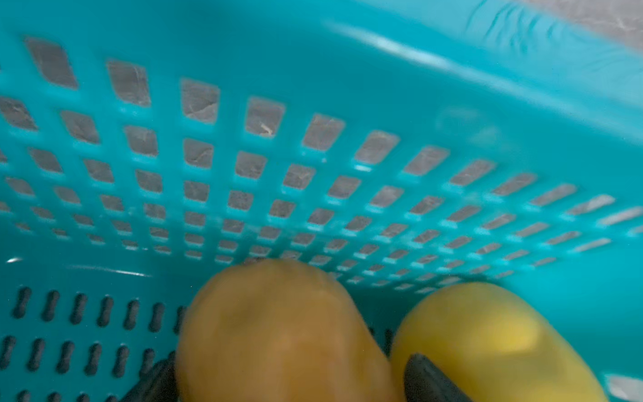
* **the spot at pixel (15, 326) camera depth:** 9 cm.
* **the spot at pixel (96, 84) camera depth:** 5 cm.
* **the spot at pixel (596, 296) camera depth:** 10 cm.
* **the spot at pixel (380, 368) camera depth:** 8 cm.
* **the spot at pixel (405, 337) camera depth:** 11 cm.
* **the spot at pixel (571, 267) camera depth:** 10 cm.
